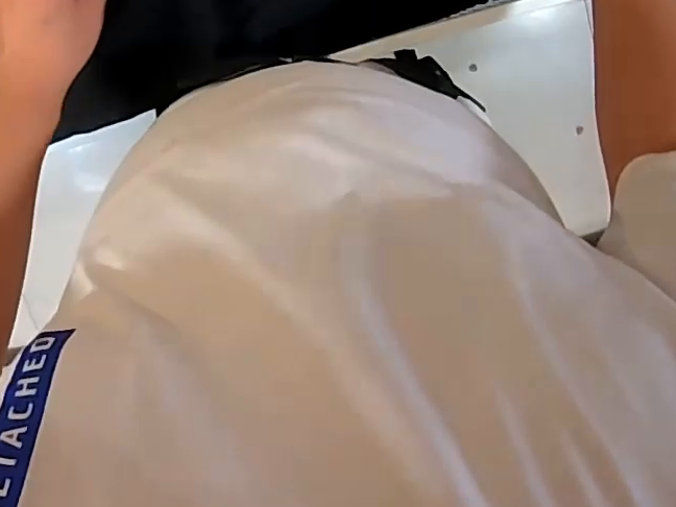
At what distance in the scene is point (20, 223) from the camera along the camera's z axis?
0.425 metres

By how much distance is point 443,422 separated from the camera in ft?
0.755

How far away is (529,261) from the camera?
0.286 metres

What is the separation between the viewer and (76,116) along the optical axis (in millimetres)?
566

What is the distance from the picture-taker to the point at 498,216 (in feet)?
1.018

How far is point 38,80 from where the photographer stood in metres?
0.407

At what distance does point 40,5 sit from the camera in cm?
40.1

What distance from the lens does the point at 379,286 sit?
0.922 ft
